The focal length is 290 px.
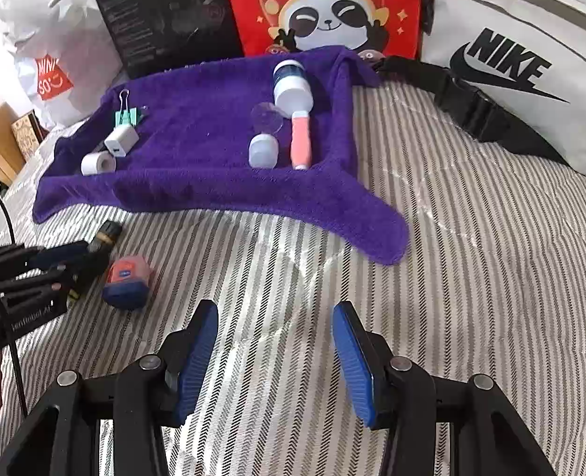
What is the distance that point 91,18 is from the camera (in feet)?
0.88

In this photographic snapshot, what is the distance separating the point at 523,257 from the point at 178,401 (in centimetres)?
22.3

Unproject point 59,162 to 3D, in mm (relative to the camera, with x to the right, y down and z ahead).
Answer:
(-279, -91, 256)

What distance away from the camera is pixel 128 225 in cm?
22.3

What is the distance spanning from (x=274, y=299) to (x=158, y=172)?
12.7 centimetres

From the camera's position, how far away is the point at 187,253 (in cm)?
19.9

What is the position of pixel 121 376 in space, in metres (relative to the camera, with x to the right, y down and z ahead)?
(-0.048, 0.040, 0.064)

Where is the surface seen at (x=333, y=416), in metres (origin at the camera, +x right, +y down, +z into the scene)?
(0.022, 0.093, 0.130)

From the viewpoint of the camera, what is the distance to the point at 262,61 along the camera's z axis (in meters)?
0.30

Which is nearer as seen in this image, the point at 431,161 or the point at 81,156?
the point at 431,161

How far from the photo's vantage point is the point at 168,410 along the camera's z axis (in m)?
0.06

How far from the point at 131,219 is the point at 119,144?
104mm

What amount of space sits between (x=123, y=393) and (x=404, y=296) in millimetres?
153

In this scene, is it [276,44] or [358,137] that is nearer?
[358,137]

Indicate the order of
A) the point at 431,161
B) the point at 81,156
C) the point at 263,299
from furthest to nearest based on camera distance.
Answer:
1. the point at 81,156
2. the point at 431,161
3. the point at 263,299

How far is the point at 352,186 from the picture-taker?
0.552 feet

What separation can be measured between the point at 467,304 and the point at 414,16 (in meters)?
0.32

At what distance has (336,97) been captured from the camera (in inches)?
9.19

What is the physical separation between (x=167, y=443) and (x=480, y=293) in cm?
21.1

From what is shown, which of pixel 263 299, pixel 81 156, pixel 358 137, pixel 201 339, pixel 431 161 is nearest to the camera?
pixel 201 339

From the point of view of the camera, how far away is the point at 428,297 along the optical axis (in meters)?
0.16

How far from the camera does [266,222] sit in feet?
0.67

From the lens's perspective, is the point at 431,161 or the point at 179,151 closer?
the point at 431,161
